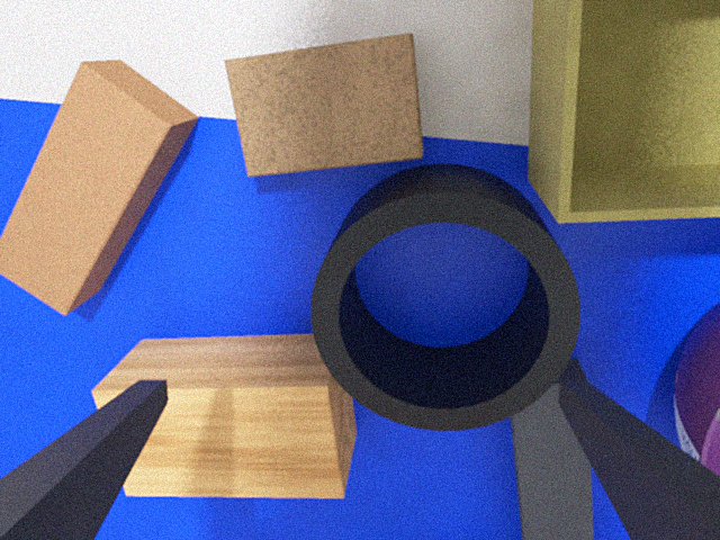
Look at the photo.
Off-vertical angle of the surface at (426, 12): 90 deg
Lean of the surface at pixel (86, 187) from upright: 90 deg
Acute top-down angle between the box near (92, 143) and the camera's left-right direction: 54 deg
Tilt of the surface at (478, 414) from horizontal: 0 deg
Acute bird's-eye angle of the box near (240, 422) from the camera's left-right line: 6 deg
